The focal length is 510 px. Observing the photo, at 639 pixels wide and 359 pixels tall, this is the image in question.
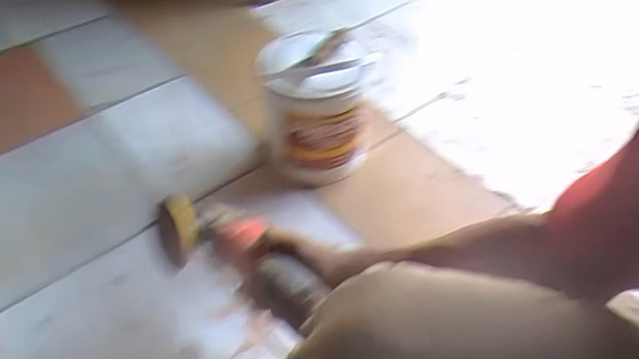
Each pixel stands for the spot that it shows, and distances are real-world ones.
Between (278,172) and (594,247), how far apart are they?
52.9 centimetres

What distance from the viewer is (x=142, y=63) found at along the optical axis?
3.244 ft

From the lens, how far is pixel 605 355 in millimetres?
350

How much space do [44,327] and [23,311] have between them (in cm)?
3.9

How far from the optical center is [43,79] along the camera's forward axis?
108.0 centimetres

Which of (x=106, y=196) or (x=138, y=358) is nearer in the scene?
(x=138, y=358)

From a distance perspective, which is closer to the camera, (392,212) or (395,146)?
(392,212)

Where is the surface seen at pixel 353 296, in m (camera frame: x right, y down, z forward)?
(0.023, 0.078, 0.341)

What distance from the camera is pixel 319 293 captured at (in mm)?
541

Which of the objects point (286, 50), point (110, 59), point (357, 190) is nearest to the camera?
point (286, 50)

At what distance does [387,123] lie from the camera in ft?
3.227

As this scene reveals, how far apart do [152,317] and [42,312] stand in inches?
5.77

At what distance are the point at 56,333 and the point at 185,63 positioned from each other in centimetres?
54.6

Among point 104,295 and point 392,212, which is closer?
point 104,295

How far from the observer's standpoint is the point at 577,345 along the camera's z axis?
353mm

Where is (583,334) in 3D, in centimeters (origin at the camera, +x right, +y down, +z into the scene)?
(18.5, 10.9, 35.6)

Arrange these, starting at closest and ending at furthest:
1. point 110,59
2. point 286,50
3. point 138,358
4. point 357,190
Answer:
point 138,358 < point 286,50 < point 357,190 < point 110,59

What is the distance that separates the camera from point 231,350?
685 mm

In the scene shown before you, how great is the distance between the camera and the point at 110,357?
67.4 centimetres

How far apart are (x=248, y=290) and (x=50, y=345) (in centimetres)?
32.0

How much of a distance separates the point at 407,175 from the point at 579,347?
56.3 centimetres

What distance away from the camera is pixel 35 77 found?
1.084 m

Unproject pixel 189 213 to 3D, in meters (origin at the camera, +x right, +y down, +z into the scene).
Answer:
(-0.162, 0.043, 0.643)
